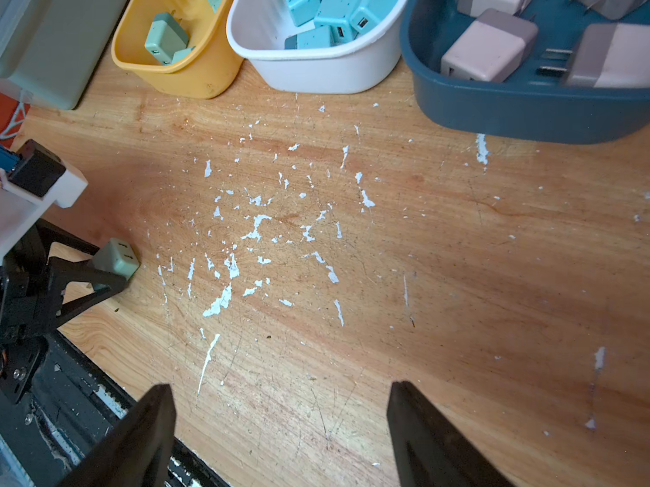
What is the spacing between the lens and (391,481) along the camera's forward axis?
0.20m

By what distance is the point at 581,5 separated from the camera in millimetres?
241

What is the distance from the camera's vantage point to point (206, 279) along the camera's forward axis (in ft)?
0.90

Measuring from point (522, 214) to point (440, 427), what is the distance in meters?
0.18

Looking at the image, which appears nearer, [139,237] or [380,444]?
[380,444]

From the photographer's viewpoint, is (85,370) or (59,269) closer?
(59,269)

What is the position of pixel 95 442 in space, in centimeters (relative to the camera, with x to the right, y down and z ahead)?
(-22.9, 18.5, 26.7)

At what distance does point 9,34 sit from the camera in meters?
0.31

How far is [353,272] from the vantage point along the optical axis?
241mm

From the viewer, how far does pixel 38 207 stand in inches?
7.93

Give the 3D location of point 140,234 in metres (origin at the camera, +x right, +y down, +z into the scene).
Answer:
(-0.216, -0.010, 0.313)

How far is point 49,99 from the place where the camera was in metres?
0.38

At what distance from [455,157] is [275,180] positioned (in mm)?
153

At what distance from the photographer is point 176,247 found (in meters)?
0.29

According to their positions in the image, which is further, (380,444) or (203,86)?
(203,86)

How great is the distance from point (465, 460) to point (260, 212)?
237 millimetres

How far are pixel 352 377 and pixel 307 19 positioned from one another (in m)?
0.33

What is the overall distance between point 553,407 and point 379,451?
0.10 metres

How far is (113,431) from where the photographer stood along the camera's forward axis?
67 mm

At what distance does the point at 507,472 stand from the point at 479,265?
11.3 cm

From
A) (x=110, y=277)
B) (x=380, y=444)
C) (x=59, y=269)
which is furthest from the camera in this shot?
(x=110, y=277)

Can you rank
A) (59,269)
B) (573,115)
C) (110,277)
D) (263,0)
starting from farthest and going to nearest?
1. (263,0)
2. (110,277)
3. (59,269)
4. (573,115)

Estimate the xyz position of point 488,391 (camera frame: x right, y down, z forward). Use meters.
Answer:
(0.098, 0.085, 0.203)
